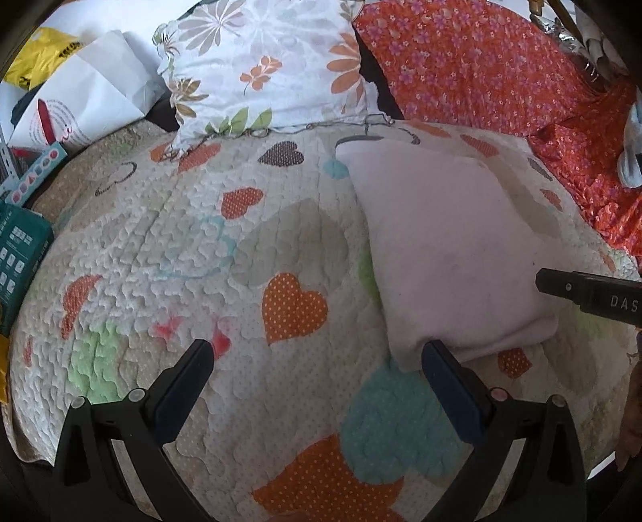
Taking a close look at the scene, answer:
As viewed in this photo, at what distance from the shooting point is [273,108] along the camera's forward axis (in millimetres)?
372

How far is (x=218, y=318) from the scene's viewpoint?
0.189 m

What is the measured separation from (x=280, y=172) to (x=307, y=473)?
34.1cm

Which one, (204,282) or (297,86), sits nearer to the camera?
(204,282)

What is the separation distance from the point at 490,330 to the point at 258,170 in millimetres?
341

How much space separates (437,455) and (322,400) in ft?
0.297

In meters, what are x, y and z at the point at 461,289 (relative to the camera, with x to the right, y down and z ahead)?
(0.094, 0.013, 0.141)

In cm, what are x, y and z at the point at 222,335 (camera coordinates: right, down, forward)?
(-7.5, 5.2, 17.8)

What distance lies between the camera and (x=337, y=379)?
15.6 cm

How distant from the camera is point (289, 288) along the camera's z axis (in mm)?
205

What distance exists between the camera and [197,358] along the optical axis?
0.295 feet

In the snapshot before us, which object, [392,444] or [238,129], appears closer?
[392,444]

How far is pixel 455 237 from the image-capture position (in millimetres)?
167

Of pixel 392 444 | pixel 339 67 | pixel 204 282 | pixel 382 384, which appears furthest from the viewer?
pixel 339 67

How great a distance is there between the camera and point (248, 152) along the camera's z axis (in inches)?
14.34

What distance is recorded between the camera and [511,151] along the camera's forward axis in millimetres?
381

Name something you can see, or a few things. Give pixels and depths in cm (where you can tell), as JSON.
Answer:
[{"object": "floral pillow", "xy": [265, 68], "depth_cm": 33.4}, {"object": "heart-patterned quilt", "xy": [201, 249], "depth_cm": 24.4}, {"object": "white paper bag", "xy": [80, 105]}, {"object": "teal box", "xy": [20, 257]}, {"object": "yellow bag", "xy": [36, 68]}, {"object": "orange flowered cloth", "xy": [482, 68]}]

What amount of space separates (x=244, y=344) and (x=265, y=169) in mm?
259
